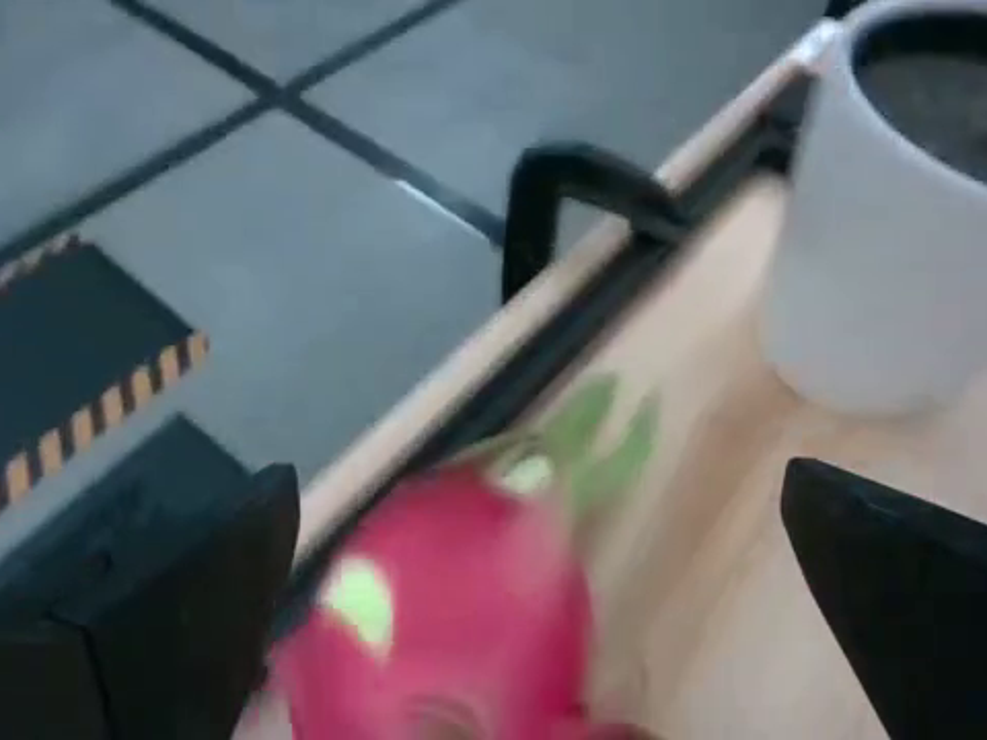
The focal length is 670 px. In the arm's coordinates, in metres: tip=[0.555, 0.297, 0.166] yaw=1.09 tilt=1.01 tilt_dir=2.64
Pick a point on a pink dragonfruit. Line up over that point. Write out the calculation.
Pink dragonfruit: pixel (430, 605)
Going straight down, the gripper lands at: (509, 643)
Gap right in the image ~ -0.021 m
Gap up in the image ~ 0.010 m
Image right, in the arm's axes = (cos(yaw), sin(yaw)) = (cos(1.09), sin(1.09)) = (0.462, 0.887)
Image up, in the arm's axes = (-sin(yaw), cos(yaw)) = (-0.887, 0.462)
Move = gap right * image right + gap up * image up = -0.021 * (0.462, 0.887) + 0.010 * (-0.887, 0.462) = (-0.019, -0.014) m
Goal = tip + move = (0.555, 0.297) + (-0.019, -0.014) = (0.536, 0.283) m
Distance to move = sqrt((-0.019)**2 + (-0.014)**2) = 0.024 m
Lined up before moving (within 0.02 m)? 0.024 >= 0.02, so no
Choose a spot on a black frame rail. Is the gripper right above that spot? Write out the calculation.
Black frame rail: pixel (587, 186)
Going straight down, the gripper lands at: (509, 643)
Gap right in the image ~ 0.050 m
Gap up in the image ~ 0.248 m
Image right, in the arm's axes = (cos(yaw), sin(yaw)) = (cos(1.09), sin(1.09)) = (0.462, 0.887)
Image up, in the arm's axes = (-sin(yaw), cos(yaw)) = (-0.887, 0.462)
Move = gap right * image right + gap up * image up = 0.050 * (0.462, 0.887) + 0.248 * (-0.887, 0.462) = (-0.197, 0.159) m
Goal = tip + move = (0.555, 0.297) + (-0.197, 0.159) = (0.358, 0.456) m
Distance to move = sqrt((-0.197)**2 + 0.159**2) = 0.253 m
Lined up (within 0.02 m)? 0.253 >= 0.02, so no
